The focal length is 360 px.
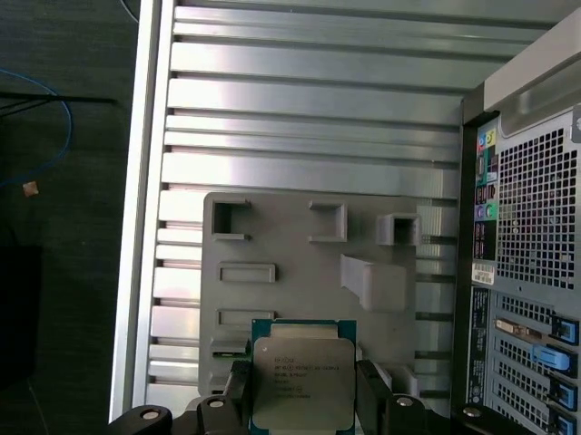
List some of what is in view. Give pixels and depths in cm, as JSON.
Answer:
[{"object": "cpu", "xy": [302, 380], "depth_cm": 14.5}]

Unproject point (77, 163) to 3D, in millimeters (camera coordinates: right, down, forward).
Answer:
(-720, -198, 1201)

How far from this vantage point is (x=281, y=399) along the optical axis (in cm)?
14.5

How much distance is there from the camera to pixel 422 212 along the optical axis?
374 mm

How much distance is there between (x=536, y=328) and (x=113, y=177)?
1232 millimetres

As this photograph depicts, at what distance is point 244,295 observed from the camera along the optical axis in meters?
0.361

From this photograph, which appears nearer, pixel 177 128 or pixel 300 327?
pixel 300 327

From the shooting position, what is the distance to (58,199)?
1.195m

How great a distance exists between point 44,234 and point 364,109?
1.227 m

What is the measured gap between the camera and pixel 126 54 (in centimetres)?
121.2

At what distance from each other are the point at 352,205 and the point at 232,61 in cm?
19.8

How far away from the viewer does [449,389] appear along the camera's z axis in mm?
368

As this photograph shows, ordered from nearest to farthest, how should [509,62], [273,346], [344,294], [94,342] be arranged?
1. [273,346]
2. [509,62]
3. [344,294]
4. [94,342]

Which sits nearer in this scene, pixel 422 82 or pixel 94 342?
pixel 422 82

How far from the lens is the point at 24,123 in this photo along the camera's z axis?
120.5cm

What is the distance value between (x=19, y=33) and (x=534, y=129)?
1575mm

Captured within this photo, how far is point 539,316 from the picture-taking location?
0.277m

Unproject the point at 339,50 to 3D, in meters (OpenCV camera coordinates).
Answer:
(0.051, -0.183, 0.380)
